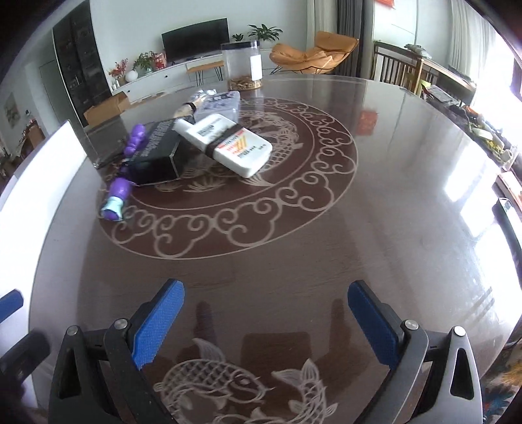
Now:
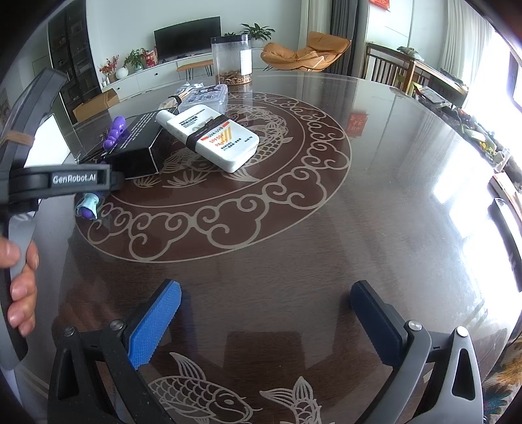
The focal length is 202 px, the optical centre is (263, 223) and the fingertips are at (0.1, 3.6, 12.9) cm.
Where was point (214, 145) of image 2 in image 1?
[231, 152]
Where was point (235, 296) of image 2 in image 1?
[251, 289]
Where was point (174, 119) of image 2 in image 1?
[192, 129]
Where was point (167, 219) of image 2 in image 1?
[190, 221]
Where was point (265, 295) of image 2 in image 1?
[278, 287]
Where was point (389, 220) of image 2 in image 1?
[395, 219]
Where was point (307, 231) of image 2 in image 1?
[317, 230]
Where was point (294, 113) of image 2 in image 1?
[304, 118]
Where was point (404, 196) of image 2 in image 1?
[410, 196]
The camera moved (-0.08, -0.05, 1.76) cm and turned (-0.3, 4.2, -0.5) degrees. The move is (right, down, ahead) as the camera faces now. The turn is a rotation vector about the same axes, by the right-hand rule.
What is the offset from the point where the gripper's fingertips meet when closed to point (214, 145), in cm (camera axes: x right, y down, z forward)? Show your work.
Same point in image 1: (231, 152)
Lens distortion: small
With the camera's turn undone = (231, 152) rotated by (0.3, -4.2, 0.5) degrees = (216, 149)
Shift in y = 149 - 145 = 4 px, too small to triangulate
Estimated depth: about 17.3 cm
Right of the camera: about -4.6 cm
Down from the camera: about -7.2 cm
From the fingertips = (right, down, depth) - fingertips = (-4.6, -7.2, 17.3) - (0.1, 3.6, 12.9) = (-4.7, -10.8, 4.4) cm
If I closed now, would that point be between the fingertips? no
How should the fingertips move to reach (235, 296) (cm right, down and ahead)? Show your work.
Same point in image 1: (251, 289)
Lens distortion: small
With the camera's turn undone = (251, 289) rotated by (0.3, -4.2, 0.5) degrees = (236, 288)
Shift in y = 288 - 296 = -8 px, too small to triangulate
Estimated depth: about 12.0 cm
Right of the camera: about -1.8 cm
Down from the camera: about 4.6 cm
From the fingertips = (right, down, depth) - fingertips = (-1.8, 4.6, 12.0) - (0.1, 3.6, 12.9) = (-1.9, 1.0, -0.9) cm
If I closed now, would that point be between the fingertips? yes
